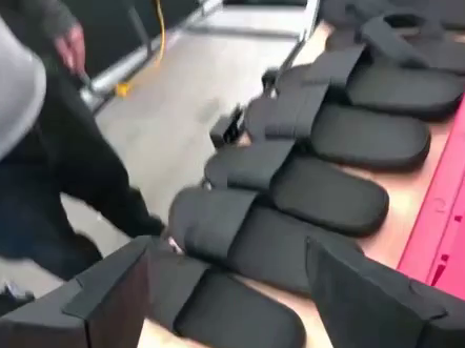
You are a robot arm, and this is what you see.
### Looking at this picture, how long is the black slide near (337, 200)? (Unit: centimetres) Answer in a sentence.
It measures roughly 26.9 cm.

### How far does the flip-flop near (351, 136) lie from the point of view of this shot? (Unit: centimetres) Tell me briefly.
Around 50.6 cm.

